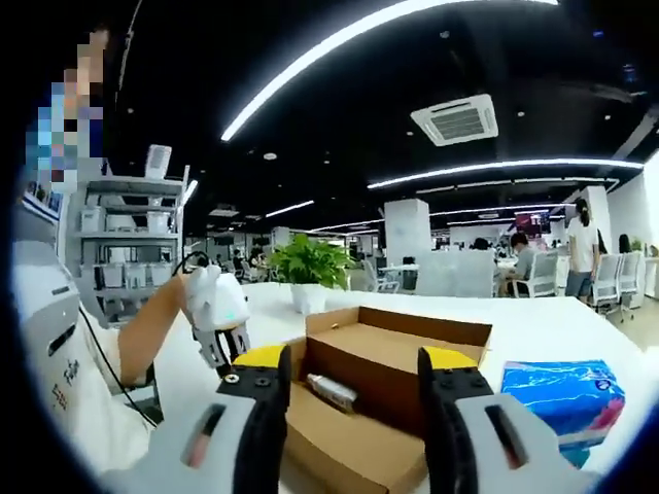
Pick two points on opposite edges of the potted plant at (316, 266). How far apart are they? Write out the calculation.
Actual span ≈ 25.5 cm
Opposite edges: (291, 285), (341, 249)
Span in pixels = sqrt((341 - 291)^2 + (285 - 249)^2) = 62 px
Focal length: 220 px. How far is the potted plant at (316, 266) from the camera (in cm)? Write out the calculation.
Distance = focal length * actual span / span in pixels = 220 * 25.5 / 62 = 90.5 cm
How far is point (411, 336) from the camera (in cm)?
38.0
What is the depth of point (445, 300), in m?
0.989
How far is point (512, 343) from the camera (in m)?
0.398
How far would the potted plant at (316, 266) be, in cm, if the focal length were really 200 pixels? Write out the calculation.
Distance = focal length * actual span / span in pixels = 200 * 25.5 / 62 = 82.3 cm
